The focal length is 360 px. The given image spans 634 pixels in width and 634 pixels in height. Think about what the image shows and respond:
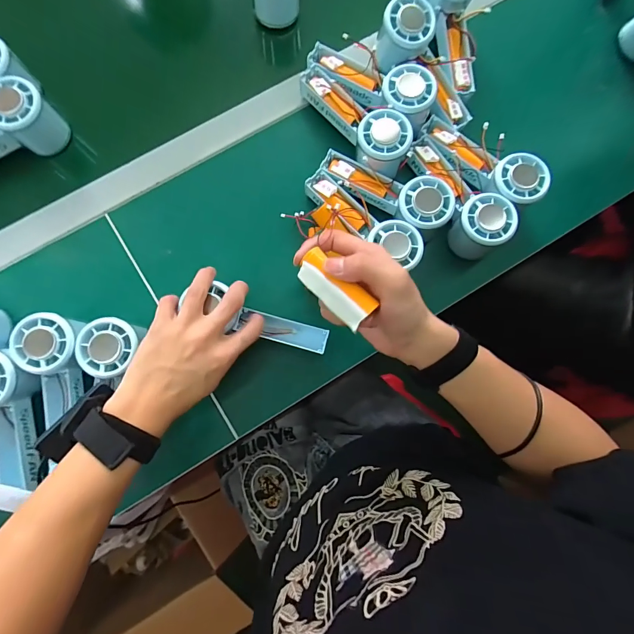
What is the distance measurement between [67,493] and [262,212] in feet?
1.119

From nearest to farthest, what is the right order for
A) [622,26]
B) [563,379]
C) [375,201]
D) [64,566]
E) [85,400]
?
1. [64,566]
2. [85,400]
3. [375,201]
4. [622,26]
5. [563,379]

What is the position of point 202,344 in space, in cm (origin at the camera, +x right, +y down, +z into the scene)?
(-10.0, 2.4, 31.9)

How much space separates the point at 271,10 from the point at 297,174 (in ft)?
0.646

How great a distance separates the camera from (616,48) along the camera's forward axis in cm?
47.5

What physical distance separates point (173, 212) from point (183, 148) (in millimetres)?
77

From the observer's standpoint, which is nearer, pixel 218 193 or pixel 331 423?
pixel 218 193

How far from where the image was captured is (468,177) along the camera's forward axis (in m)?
0.425

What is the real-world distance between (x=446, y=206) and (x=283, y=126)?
223 millimetres

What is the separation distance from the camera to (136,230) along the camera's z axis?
0.419 meters

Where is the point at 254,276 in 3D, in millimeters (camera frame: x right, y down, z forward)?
(-80, -52, 460)

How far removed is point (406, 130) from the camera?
15.14 inches

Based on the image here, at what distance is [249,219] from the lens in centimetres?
45.2

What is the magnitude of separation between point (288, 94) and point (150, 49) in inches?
24.95

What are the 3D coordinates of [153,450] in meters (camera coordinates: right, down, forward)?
(-0.140, 0.114, 0.311)

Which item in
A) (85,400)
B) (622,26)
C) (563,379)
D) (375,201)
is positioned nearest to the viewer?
(85,400)

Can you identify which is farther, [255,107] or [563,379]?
[563,379]

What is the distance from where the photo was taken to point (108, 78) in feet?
2.666

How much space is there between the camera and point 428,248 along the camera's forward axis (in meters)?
0.441

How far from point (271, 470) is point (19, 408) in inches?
10.89

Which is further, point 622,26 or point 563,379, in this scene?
point 563,379

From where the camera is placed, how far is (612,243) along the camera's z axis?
66.3 cm

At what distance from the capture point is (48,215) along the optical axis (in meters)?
0.415
